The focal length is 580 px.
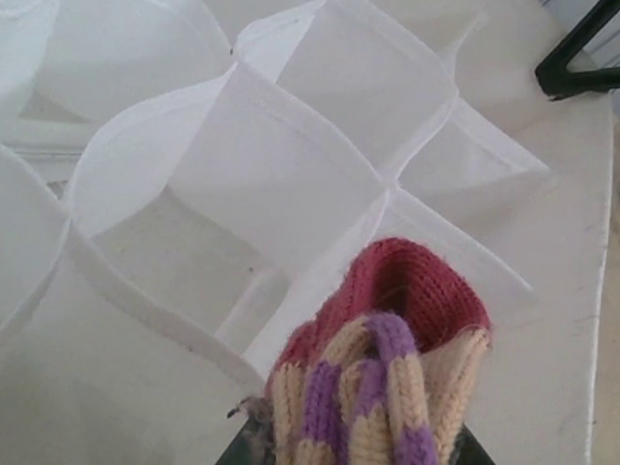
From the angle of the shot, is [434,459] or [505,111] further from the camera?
[505,111]

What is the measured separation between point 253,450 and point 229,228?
7.04 inches

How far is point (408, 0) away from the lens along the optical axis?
28.0 cm

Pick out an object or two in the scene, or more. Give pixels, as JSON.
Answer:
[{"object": "sock", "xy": [384, 304]}, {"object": "fabric cells", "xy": [303, 68]}]

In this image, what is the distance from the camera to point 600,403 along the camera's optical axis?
0.337m

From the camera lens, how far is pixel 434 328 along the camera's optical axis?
10.1cm

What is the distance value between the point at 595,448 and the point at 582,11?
1.479 ft

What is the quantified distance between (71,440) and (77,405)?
0.036 feet

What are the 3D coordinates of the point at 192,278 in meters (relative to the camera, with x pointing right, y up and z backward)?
(-0.047, -0.018, -0.235)

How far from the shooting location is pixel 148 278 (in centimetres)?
22.5

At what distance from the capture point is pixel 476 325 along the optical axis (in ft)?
0.298

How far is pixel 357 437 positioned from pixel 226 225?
18.6cm

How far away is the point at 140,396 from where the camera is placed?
200 mm

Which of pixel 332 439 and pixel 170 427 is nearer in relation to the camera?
pixel 332 439

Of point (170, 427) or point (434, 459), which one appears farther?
point (170, 427)

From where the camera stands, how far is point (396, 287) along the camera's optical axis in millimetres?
104

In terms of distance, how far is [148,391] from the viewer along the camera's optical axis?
201 mm

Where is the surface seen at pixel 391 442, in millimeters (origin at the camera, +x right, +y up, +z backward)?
(10, -26, -70)
